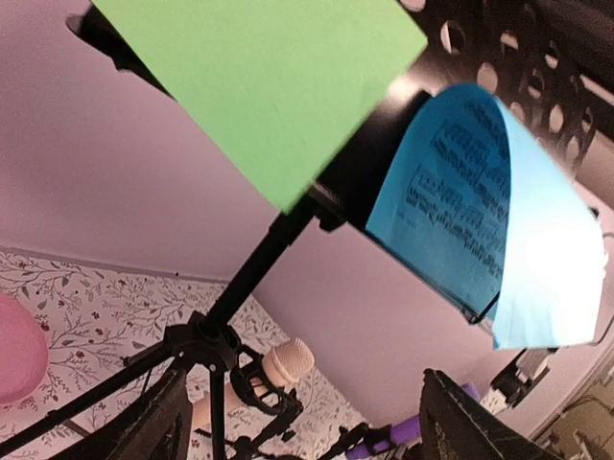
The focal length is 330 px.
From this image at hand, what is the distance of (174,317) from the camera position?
682mm

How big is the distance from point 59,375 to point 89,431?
9.8 centimetres

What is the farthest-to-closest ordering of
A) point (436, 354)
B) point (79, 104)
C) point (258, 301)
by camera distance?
point (258, 301) > point (436, 354) > point (79, 104)

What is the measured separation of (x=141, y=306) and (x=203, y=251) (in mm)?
296

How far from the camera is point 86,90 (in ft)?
1.400

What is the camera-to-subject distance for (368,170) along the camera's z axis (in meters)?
0.198

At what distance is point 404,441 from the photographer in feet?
1.360

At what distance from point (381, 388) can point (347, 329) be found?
0.696 feet

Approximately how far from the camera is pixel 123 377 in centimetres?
22.4

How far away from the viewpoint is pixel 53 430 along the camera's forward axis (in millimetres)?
273

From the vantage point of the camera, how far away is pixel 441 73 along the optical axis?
196 mm

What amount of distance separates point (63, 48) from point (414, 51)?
515 millimetres

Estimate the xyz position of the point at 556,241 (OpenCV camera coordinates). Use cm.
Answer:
(15.6, 0.9, 16.0)

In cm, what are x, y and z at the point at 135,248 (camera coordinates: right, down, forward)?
(-40.3, 5.5, 71.3)

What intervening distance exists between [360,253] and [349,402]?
1.487 feet

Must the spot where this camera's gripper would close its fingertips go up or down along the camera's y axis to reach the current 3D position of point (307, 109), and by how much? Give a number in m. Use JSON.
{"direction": "up", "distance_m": 0.080}

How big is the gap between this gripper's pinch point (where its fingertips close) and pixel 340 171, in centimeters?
13.2

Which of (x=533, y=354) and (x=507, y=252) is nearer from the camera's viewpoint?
(x=507, y=252)

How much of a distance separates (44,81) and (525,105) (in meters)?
0.619

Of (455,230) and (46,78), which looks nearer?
(455,230)

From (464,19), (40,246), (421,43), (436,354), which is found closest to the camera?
(421,43)

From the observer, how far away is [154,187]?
654 millimetres

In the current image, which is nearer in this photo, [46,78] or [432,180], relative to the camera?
[432,180]

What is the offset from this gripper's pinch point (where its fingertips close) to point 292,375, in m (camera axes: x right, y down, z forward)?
(-0.013, 0.111, 0.238)

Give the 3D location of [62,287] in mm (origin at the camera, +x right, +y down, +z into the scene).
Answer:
(-453, 117, 493)

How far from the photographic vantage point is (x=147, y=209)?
0.672 meters

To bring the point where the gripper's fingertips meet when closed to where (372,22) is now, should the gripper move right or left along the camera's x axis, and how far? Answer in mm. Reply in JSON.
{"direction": "right", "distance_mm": 26}
